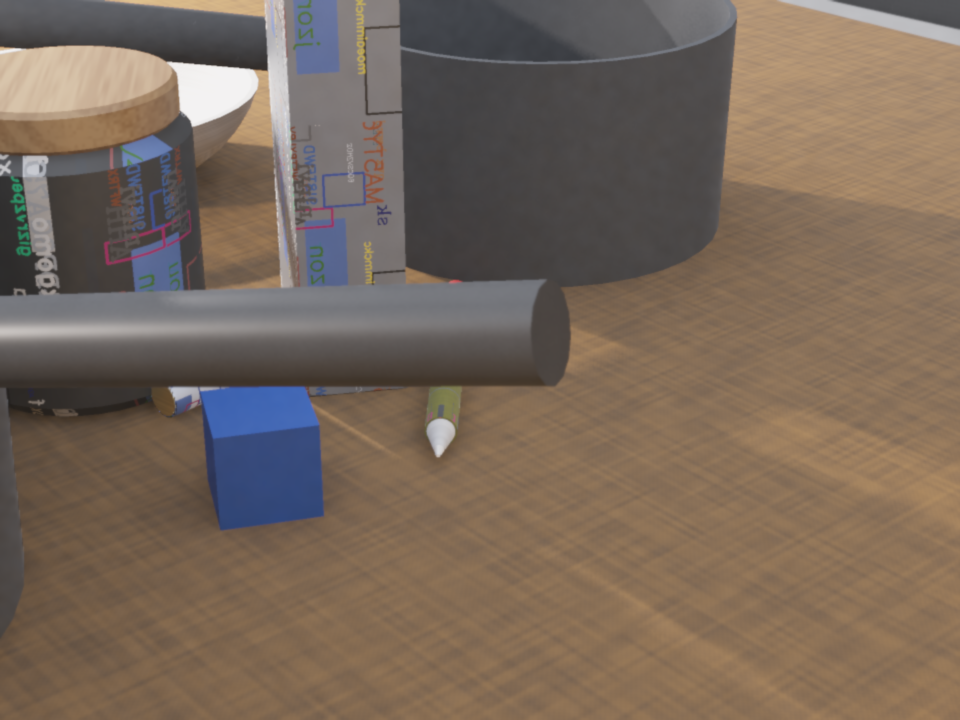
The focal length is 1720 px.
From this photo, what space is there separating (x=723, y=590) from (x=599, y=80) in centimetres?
24.1

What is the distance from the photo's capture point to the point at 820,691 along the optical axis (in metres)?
0.462

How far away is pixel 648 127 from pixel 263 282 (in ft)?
0.558

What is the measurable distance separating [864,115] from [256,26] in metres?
0.363

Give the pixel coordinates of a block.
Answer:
(262,455)

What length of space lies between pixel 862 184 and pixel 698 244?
12.1 centimetres

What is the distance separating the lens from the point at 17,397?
599 mm

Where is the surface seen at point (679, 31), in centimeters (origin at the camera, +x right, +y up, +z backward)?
(9.2, 15.1, -79.0)

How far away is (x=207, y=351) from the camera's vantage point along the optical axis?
37.0 centimetres

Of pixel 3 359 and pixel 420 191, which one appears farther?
pixel 420 191

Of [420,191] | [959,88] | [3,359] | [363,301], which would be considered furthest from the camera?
[959,88]

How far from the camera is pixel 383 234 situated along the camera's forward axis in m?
0.596

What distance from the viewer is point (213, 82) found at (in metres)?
0.860

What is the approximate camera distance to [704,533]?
0.535m

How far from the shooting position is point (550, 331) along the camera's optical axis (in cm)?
34.8

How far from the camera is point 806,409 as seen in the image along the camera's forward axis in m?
0.609

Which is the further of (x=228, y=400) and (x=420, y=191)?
(x=420, y=191)

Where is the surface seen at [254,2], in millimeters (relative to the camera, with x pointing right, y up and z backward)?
(-147, 234, -1125)
